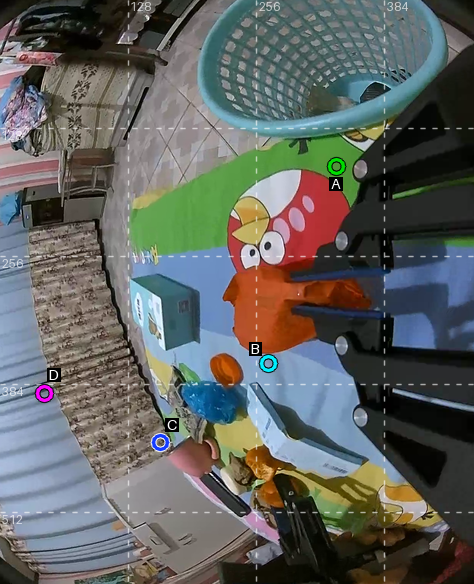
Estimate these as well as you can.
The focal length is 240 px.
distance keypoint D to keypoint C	123.5 cm
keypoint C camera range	187.6 cm
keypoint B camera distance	21.5 cm
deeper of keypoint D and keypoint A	Keypoint D
